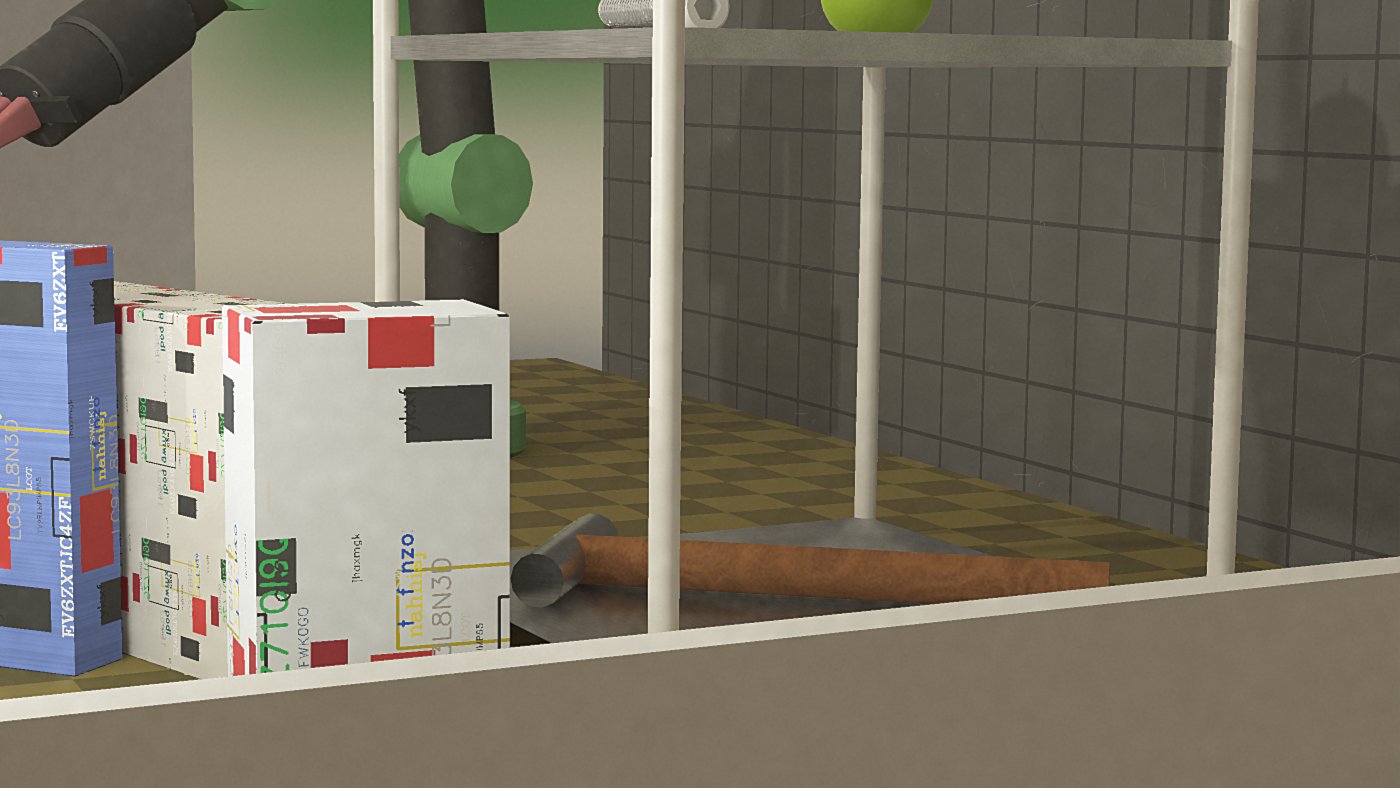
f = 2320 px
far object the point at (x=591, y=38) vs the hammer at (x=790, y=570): the hammer at (x=790, y=570)
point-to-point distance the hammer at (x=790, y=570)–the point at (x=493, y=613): 25.0cm
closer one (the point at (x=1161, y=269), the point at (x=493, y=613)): the point at (x=493, y=613)
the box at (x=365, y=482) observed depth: 90.6cm
